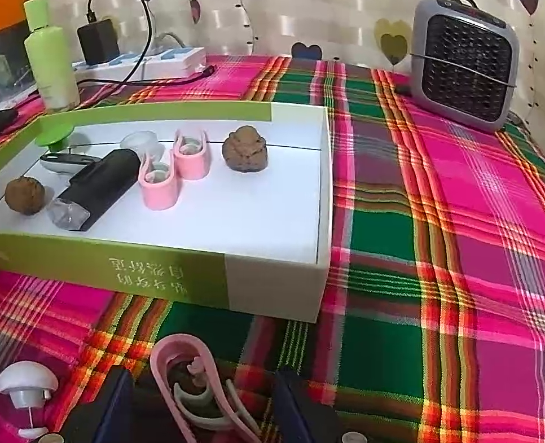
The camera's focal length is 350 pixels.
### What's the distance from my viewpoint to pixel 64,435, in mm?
61

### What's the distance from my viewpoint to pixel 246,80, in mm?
387

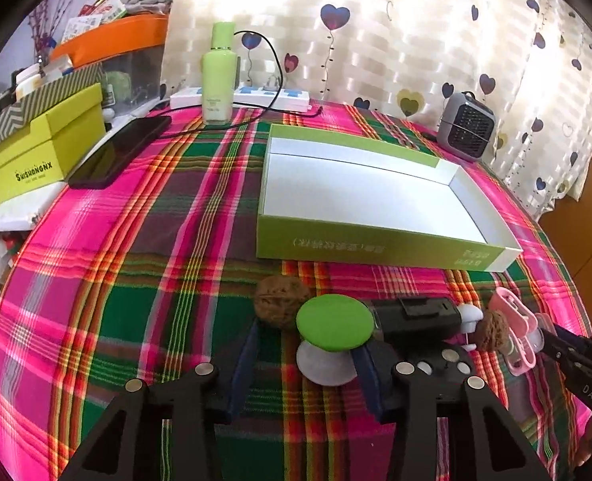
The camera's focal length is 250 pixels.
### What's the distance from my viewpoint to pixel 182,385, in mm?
62

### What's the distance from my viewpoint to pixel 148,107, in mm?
387

